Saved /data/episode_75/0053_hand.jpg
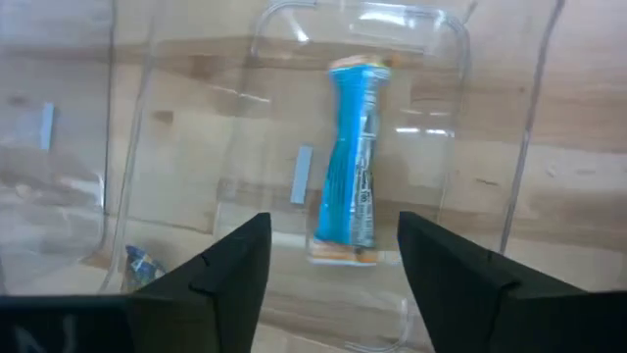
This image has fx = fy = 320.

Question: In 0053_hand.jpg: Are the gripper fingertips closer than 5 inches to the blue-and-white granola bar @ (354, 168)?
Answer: yep

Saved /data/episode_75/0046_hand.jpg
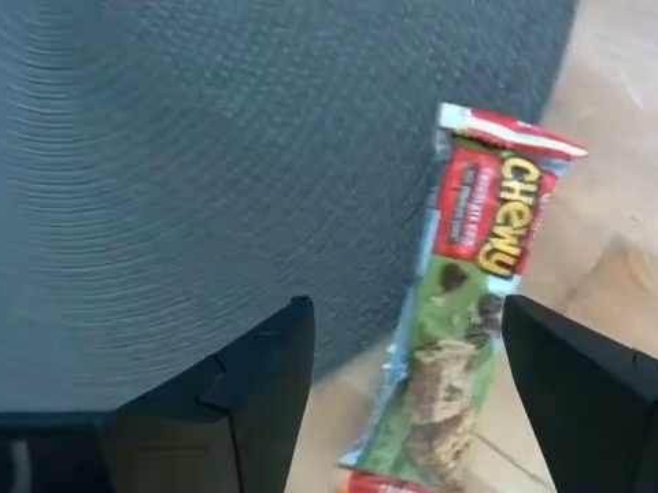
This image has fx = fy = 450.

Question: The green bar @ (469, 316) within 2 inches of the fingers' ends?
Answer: yep

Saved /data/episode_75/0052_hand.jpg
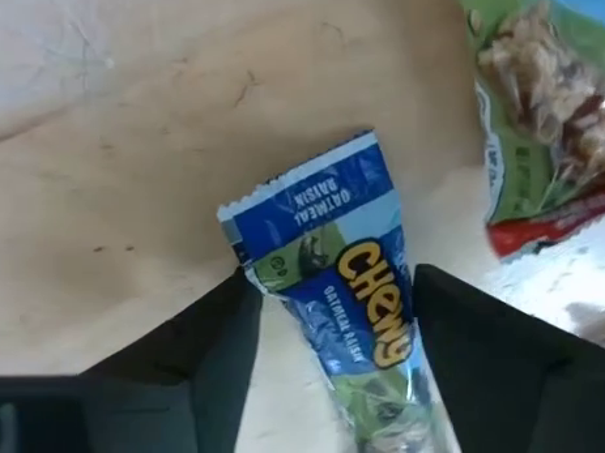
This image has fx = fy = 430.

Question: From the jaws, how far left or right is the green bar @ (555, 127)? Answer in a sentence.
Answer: My estimate is 1.5 inches to the right.

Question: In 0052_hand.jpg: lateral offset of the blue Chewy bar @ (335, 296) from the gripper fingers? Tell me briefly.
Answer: For the blue Chewy bar @ (335, 296): 0.2 inches to the left.

